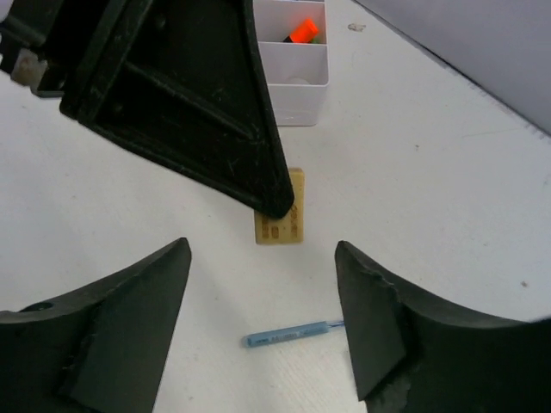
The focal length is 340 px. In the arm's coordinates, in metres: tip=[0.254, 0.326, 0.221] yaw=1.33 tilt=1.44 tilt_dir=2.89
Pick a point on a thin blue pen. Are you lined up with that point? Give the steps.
Thin blue pen: pixel (294, 333)
Where the gripper would land if it went straight down: (261, 249)
Gap right in the picture ≈ 0.036 m
Gap up in the picture ≈ 0.006 m (measured parallel to the ground, though from here the point appears below the landing spot)
Picture right, in the arm's axes = (cos(yaw), sin(yaw)) = (cos(1.33), sin(1.33)) = (0.238, 0.971)
Picture up, in the arm's axes = (-sin(yaw), cos(yaw)) = (-0.971, 0.238)
Move = gap right × picture right + gap up × picture up = 0.036 × (0.238, 0.971) + 0.006 × (-0.971, 0.238) = (0.003, 0.036) m
Goal = tip + move = (0.254, 0.326) + (0.003, 0.036) = (0.257, 0.362) m
Length of the move = √(0.003² + 0.036²) = 0.036 m
Lined up (within 0.02 m)? 0.036 ≥ 0.02, so no
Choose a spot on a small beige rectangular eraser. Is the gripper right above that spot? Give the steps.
Small beige rectangular eraser: pixel (286, 230)
Where the gripper would land if it went straight down: (261, 249)
Gap right in the picture ≈ 0.010 m
Gap up in the picture ≈ 0.008 m
Picture right, in the arm's axes = (cos(yaw), sin(yaw)) = (cos(1.33), sin(1.33)) = (0.238, 0.971)
Picture up, in the arm's axes = (-sin(yaw), cos(yaw)) = (-0.971, 0.238)
Move = gap right × picture right + gap up × picture up = 0.010 × (0.238, 0.971) + 0.008 × (-0.971, 0.238) = (-0.005, 0.012) m
Goal = tip + move = (0.254, 0.326) + (-0.005, 0.012) = (0.249, 0.338) m
Length of the move = √((-0.005)² + 0.012²) = 0.013 m
Lined up (within 0.02 m)? 0.013 < 0.02, so yes
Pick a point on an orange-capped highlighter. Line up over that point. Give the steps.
Orange-capped highlighter: pixel (305, 33)
Where the gripper would land if it went straight down: (261, 249)
Gap right in the picture ≈ 0.048 m
Gap up in the picture ≈ 0.341 m
Picture right, in the arm's axes = (cos(yaw), sin(yaw)) = (cos(1.33), sin(1.33)) = (0.238, 0.971)
Picture up, in the arm's axes = (-sin(yaw), cos(yaw)) = (-0.971, 0.238)
Move = gap right × picture right + gap up × picture up = 0.048 × (0.238, 0.971) + 0.341 × (-0.971, 0.238) = (-0.320, 0.128) m
Goal = tip + move = (0.254, 0.326) + (-0.320, 0.128) = (-0.066, 0.454) m
Length of the move = √((-0.320)² + 0.128²) = 0.345 m
Already lined up (within 0.02 m)? 0.345 ≥ 0.02, so no
